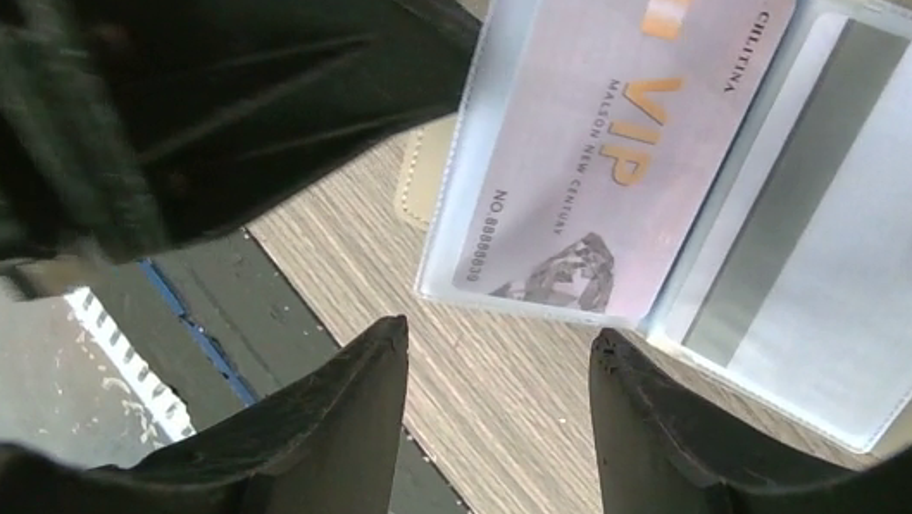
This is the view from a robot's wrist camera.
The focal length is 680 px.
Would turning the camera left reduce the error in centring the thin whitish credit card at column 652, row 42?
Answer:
No
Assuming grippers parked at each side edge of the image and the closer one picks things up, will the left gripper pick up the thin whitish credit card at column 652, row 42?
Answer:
No
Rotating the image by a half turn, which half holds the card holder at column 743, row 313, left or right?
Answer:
Left
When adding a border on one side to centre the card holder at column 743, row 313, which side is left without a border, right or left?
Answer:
Left
